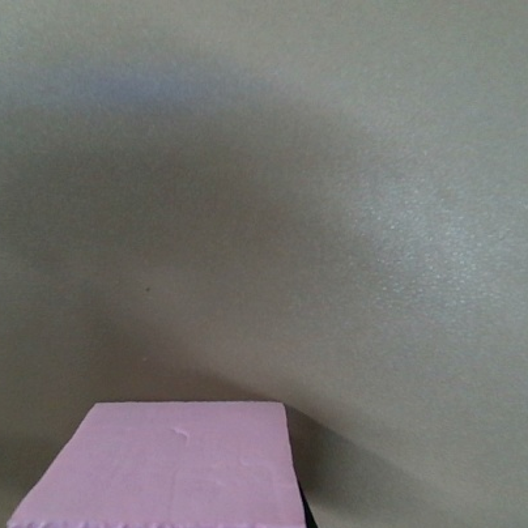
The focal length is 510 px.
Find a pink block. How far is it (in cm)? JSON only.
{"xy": [165, 519], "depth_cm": 10.2}
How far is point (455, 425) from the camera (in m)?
0.15
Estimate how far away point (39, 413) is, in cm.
16.5
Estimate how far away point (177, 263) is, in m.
0.15
